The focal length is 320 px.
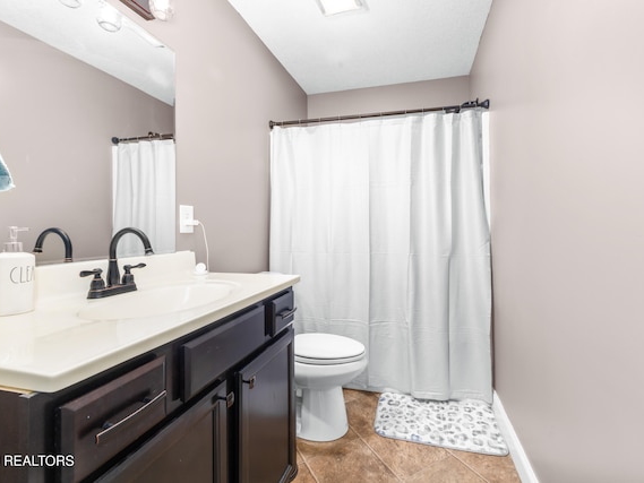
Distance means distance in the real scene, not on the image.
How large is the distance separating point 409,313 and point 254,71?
1851 mm

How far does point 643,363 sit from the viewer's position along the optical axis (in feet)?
1.98

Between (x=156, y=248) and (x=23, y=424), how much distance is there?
0.99 metres

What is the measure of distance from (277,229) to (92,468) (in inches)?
71.0

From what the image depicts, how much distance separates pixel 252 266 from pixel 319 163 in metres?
0.84

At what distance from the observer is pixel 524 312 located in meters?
1.32

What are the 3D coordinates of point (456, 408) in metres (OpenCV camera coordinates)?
(0.81, 1.01, 1.89)

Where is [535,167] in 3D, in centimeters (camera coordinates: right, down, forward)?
(80, -27, 115)

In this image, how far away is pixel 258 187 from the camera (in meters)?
2.17

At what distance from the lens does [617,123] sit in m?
0.67

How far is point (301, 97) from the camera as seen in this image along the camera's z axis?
2.83 m

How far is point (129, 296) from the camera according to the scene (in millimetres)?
1056

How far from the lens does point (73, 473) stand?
0.48 meters

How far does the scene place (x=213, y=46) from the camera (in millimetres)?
1699

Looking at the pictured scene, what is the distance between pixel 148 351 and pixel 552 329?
1.17 m

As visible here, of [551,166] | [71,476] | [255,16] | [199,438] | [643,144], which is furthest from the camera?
[255,16]

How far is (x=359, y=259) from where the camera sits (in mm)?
2123

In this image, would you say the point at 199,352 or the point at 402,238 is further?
the point at 402,238

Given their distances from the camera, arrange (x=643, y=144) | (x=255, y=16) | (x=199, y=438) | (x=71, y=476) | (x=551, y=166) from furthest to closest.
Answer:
(x=255, y=16) > (x=551, y=166) > (x=199, y=438) > (x=643, y=144) > (x=71, y=476)

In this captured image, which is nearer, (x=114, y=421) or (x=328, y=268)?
(x=114, y=421)

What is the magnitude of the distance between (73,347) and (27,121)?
2.54 feet

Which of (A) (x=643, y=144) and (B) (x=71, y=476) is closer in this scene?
(B) (x=71, y=476)

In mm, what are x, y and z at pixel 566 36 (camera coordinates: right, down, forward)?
(701, -587, 886)
